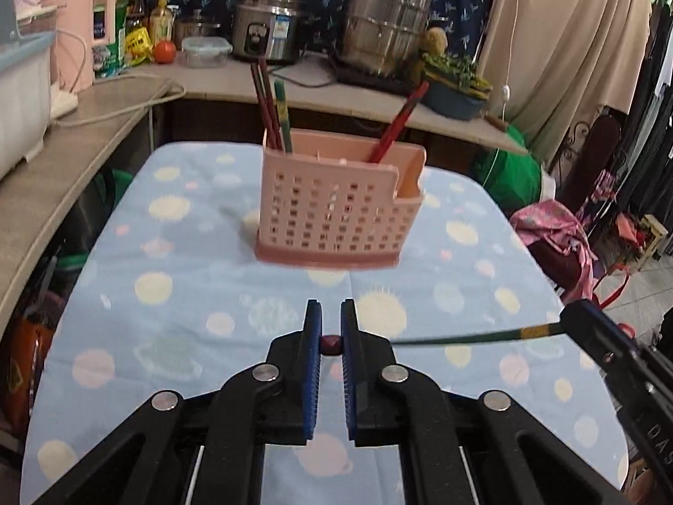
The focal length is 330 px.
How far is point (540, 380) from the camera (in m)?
0.313
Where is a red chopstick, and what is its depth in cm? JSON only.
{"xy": [393, 130], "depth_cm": 35.5}
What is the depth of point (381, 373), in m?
0.075
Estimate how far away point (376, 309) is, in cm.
36.7
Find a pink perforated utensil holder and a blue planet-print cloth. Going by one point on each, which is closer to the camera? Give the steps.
Pink perforated utensil holder: at (334, 210), depth ≈ 35.3 cm
Blue planet-print cloth: at (173, 304), depth ≈ 31.6 cm
Comparison: 31.6 < 35.3
Closer to the camera: blue planet-print cloth
